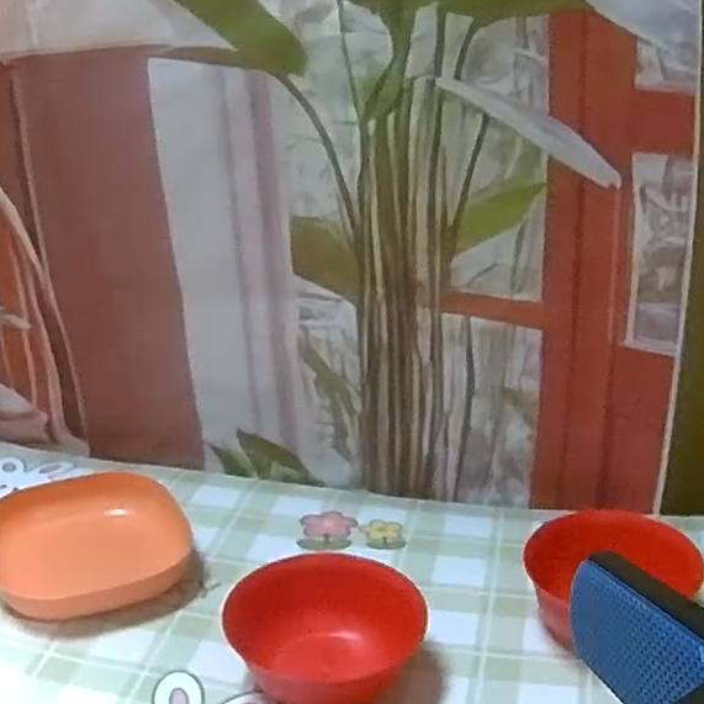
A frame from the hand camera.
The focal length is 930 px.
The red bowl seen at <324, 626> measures 10.5 centimetres across.
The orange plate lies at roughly 65.5 centimetres from the camera.
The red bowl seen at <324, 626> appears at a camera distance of 55.5 centimetres.
